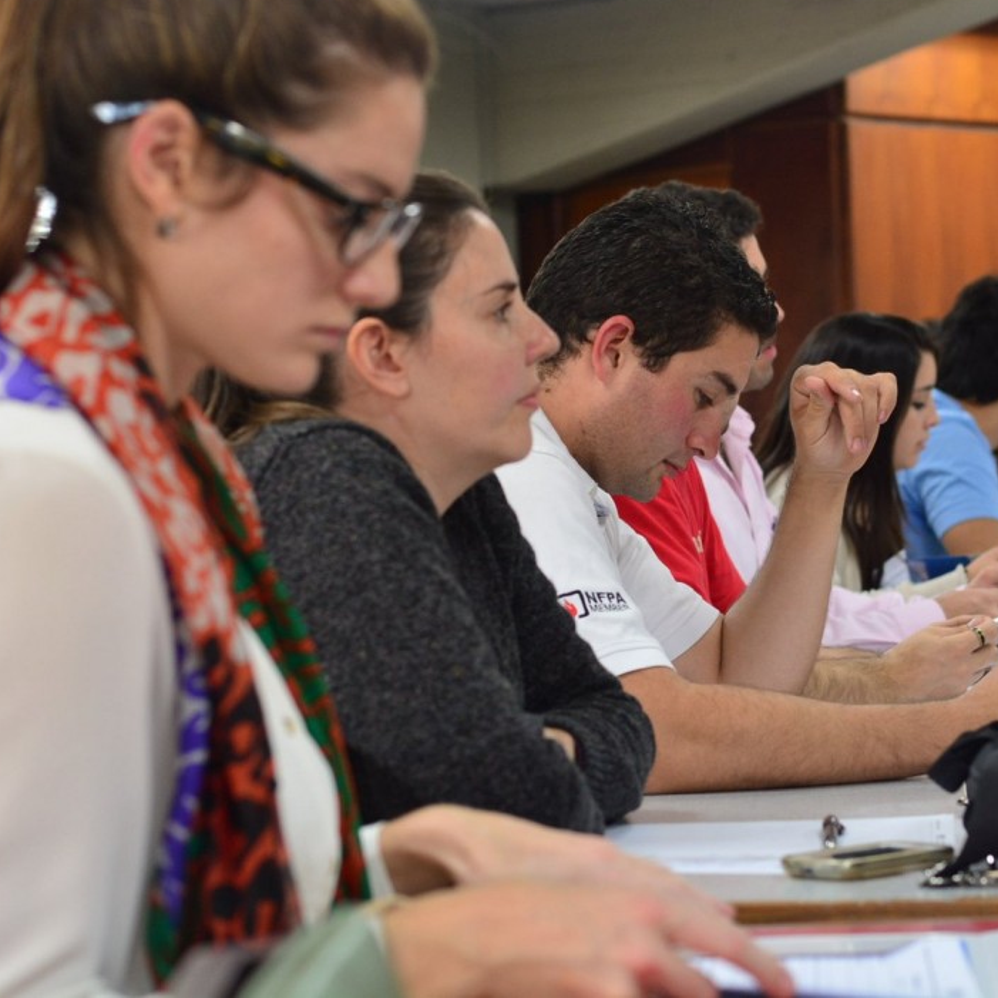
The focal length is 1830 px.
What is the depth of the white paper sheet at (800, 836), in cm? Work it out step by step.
Endpoints: (622, 848), (963, 836)
Physical span ≈ 30.5 cm
Span in the image = √((963 - 622)² + (848 - 836)²) = 341 px
Depth = focal length × physical span / span in the image = 1830 × 30.5 / 341 = 163.7 cm
